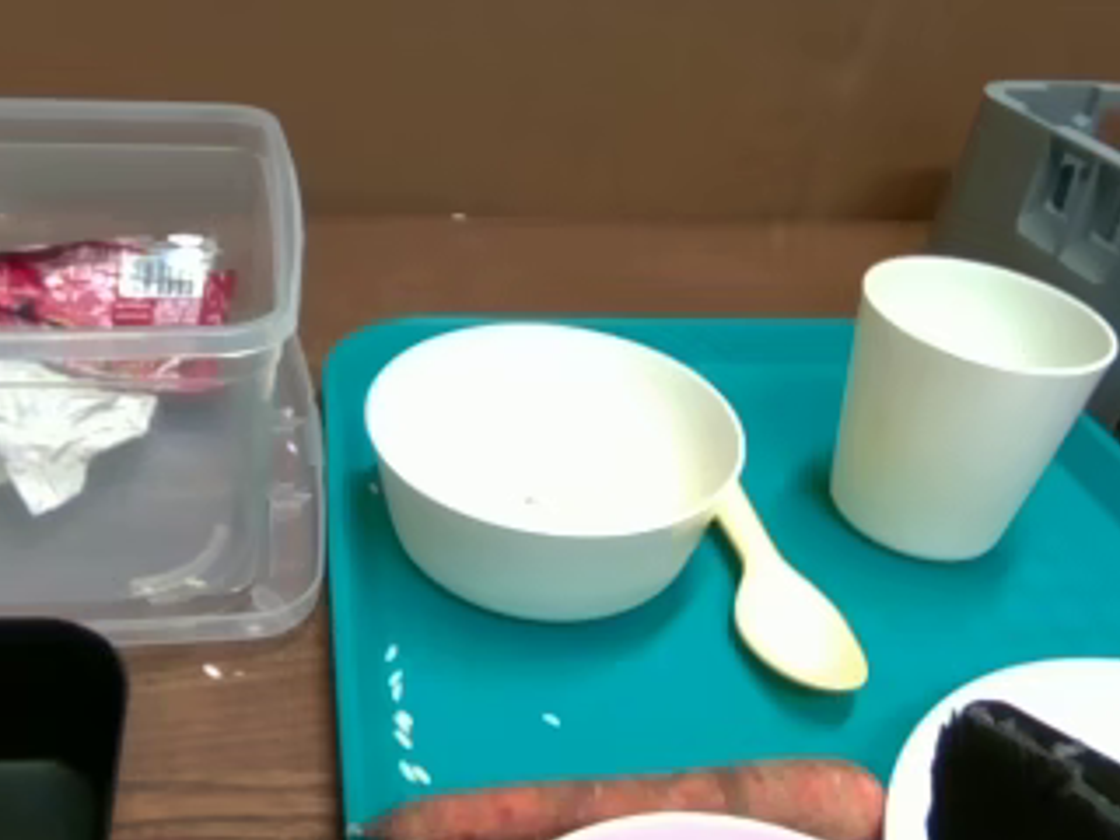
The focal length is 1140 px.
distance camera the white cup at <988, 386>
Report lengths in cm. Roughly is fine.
33 cm, roughly.
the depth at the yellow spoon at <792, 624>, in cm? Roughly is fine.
The depth is 34 cm.
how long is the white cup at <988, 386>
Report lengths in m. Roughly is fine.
I'd put the white cup at <988, 386> at 0.10 m.
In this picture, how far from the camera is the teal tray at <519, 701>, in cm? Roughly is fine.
Its depth is about 32 cm.
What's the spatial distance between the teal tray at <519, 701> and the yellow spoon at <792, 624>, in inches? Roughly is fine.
About 3 in, straight-line.
